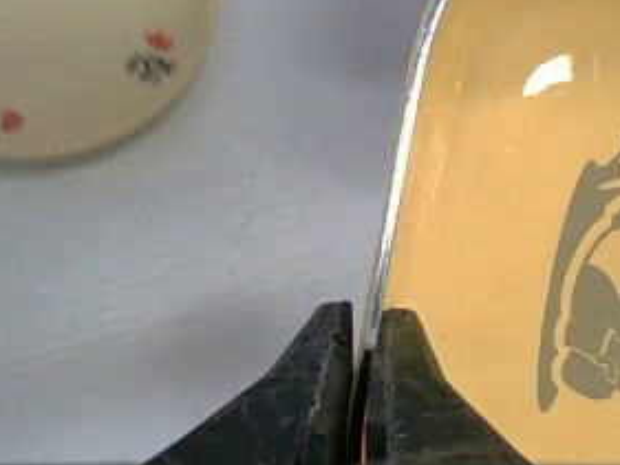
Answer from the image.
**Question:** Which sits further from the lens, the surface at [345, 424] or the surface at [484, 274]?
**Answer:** surface at [484, 274]

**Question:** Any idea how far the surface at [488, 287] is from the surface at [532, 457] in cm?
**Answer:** 4

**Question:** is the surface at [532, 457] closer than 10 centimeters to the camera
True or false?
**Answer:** False

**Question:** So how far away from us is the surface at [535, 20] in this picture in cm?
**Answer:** 16

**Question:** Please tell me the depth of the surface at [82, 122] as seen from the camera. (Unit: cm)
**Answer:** 35

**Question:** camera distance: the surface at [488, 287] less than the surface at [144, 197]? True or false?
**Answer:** True

